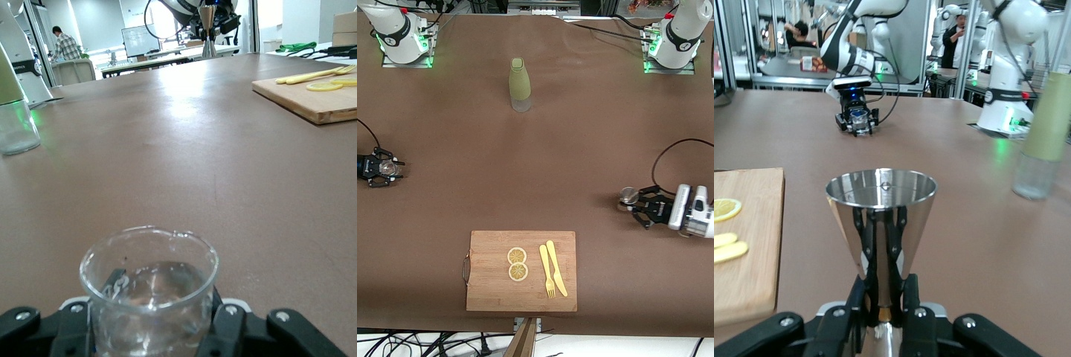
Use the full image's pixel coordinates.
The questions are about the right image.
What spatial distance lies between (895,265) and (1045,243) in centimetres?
39.9

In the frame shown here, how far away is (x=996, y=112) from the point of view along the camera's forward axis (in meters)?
0.98

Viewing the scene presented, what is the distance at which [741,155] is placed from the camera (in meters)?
0.66

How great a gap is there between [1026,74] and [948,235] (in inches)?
30.34

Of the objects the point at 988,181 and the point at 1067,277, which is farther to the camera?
the point at 988,181

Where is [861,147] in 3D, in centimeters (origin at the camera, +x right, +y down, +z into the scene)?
(-8.1, -8.2, 76.9)

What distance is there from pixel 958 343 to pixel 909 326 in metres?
0.02

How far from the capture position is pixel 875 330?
125mm

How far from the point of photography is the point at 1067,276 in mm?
363

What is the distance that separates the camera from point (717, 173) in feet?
1.71

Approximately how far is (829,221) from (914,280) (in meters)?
0.31

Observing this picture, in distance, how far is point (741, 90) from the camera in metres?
1.39

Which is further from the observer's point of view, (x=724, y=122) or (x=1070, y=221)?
(x=724, y=122)

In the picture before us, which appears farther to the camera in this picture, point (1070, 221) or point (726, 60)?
point (726, 60)

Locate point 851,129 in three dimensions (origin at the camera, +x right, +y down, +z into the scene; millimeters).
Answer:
(-119, -144, 848)

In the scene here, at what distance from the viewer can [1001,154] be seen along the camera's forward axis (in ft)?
2.65

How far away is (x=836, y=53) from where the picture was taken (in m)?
0.84
